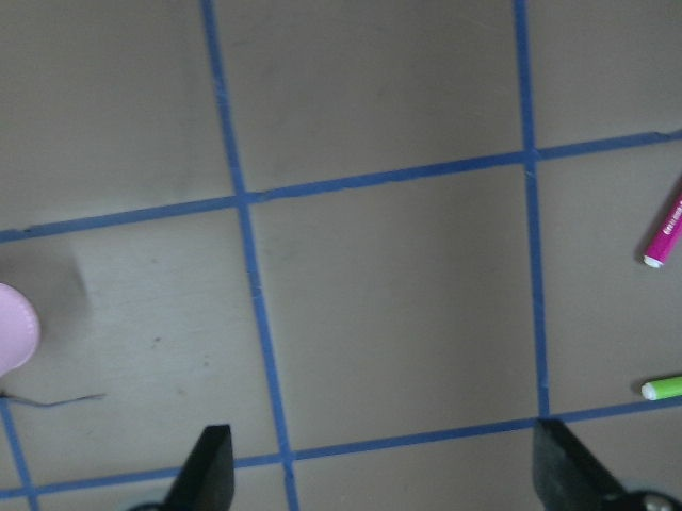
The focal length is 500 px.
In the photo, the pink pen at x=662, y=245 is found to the right of the gripper.
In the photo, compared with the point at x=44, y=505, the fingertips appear higher.
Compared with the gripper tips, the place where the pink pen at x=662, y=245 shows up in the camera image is higher.
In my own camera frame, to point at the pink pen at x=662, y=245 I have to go up.
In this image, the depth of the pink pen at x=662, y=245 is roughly 41.5cm.
